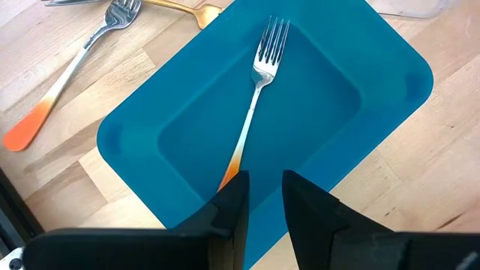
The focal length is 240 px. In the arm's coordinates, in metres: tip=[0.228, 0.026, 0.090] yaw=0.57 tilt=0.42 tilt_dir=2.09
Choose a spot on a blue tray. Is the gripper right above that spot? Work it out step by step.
Blue tray: at (375, 97)
Where the gripper would land: (252, 168)
Error right in the picture ≈ 0.101 m
Error up in the picture ≈ 0.058 m
Picture right, in the arm's axes = (cos(yaw), sin(yaw)) = (cos(0.57), sin(0.57)) = (0.842, 0.540)
Picture up, in the arm's axes = (-sin(yaw), cos(yaw)) = (-0.540, 0.842)
Move = error right × picture right + error up × picture up = 0.101 × (0.842, 0.540) + 0.058 × (-0.540, 0.842) = (0.054, 0.103) m
Target = tip + move = (0.228, 0.026) + (0.054, 0.103) = (0.282, 0.129) m
Length of the move = √(0.054² + 0.103²) = 0.116 m
Lined up (within 0.02 m)? 0.116 ≥ 0.02, so no
